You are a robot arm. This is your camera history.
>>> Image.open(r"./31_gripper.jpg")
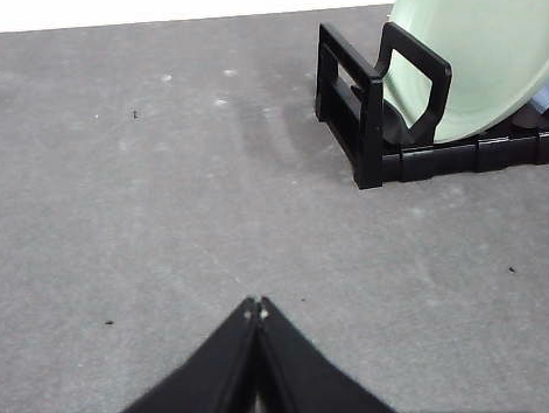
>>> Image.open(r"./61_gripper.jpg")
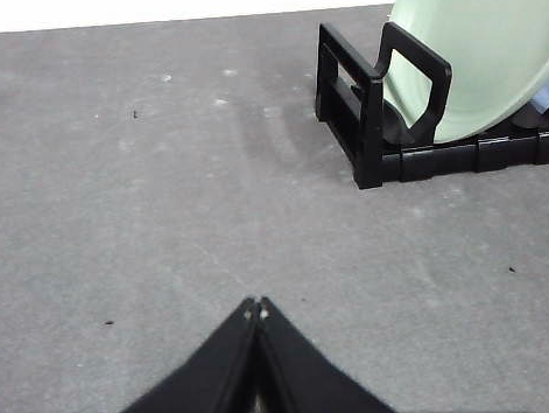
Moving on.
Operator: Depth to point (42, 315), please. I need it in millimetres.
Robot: 270
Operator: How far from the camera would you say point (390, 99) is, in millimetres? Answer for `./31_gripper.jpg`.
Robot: 429
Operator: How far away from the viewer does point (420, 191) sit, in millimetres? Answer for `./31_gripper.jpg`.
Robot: 358
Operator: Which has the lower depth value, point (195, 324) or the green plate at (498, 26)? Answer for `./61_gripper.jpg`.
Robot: point (195, 324)
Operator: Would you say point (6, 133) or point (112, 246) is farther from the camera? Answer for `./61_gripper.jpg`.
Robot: point (6, 133)
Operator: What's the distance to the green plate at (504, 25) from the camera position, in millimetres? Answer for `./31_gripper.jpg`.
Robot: 364
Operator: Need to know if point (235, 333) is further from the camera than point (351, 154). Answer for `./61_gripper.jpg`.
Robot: No
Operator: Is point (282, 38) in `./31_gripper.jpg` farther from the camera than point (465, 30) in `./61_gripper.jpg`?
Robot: Yes
